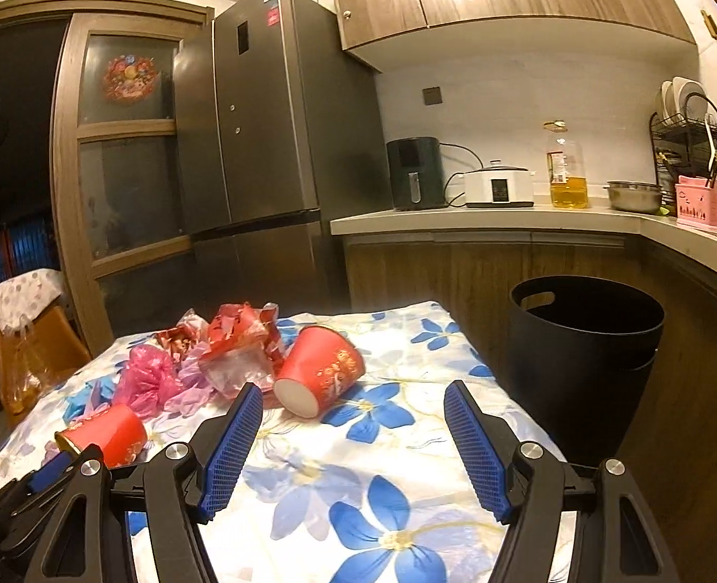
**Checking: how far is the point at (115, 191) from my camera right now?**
~1022mm

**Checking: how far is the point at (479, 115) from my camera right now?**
~1201mm

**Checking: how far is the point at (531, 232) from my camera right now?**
~781mm

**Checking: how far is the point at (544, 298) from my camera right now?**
~444mm

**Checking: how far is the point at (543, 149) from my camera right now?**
~1110mm

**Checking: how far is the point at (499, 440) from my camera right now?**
~77mm

